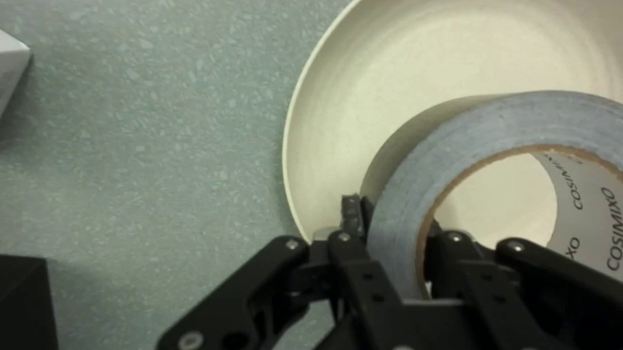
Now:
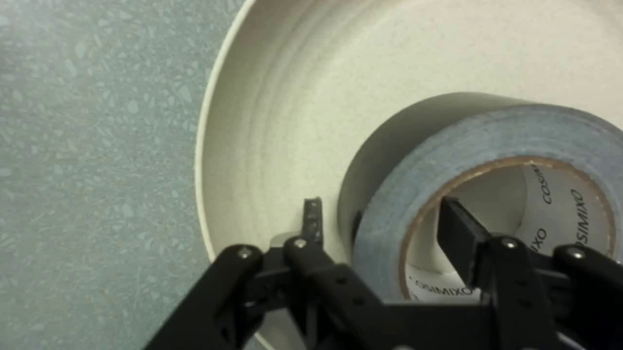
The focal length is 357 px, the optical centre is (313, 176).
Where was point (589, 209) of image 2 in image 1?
moved
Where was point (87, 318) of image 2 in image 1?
[189, 252]
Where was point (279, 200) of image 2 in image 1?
[330, 166]
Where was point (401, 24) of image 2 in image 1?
[417, 46]
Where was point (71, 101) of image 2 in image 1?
[190, 99]
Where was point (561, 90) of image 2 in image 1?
[523, 90]
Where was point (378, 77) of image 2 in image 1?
[401, 81]
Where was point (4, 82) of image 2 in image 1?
[145, 87]
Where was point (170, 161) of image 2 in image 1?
[255, 140]
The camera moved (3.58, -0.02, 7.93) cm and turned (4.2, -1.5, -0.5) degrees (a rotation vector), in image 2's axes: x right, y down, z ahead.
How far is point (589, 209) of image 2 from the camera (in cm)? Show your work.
Match in image 1: it moved, so can't triangulate
Depth by eye ≈ 14.3 cm
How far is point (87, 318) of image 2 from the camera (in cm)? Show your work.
Match in image 1: (189, 252)
Lens distortion: small
Corrected for the turn = (189, 252) rotated by (-4.2, 1.5, 0.5) degrees = (196, 278)
Shift in x = 196 - 87 = 109 px
Pixels from centre = 196 - 313 = -117 px
Depth = (focal length · move right - pixels from centre · move ahead) / shift = (357 · 3.58 - (-117) · 7.93) / 109 = (1278.06 - (-927.81)) / 109 = 2205.87 / 109 = 20.2 cm
